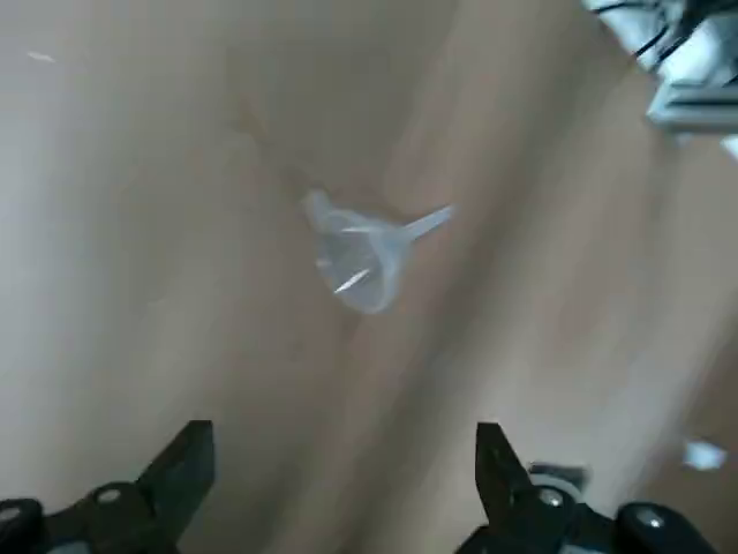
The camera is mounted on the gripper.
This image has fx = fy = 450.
checking depth order, the surface at x=83, y=62 or the surface at x=224, y=451 nearer the camera? Reply in plain English.
=> the surface at x=83, y=62
Given the surface at x=144, y=335 and the surface at x=542, y=176, return the one farther from the camera. Reply in plain English.
=> the surface at x=542, y=176
From this vantage point, how far off is the surface at x=709, y=187, in centimeters? Reply in plain English.
=> The depth is 58.3 cm.
